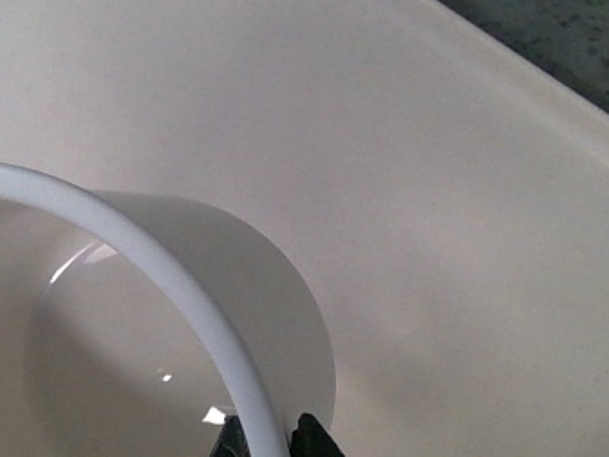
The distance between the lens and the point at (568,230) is 23.7cm.
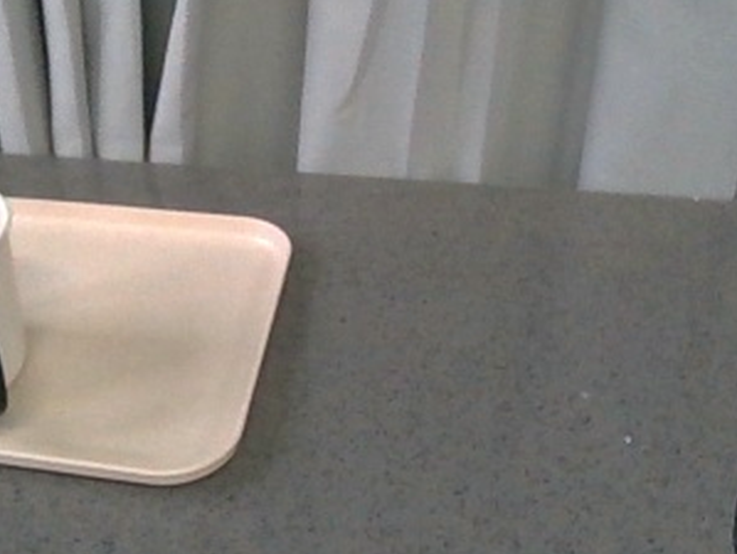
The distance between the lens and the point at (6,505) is 40.7cm.
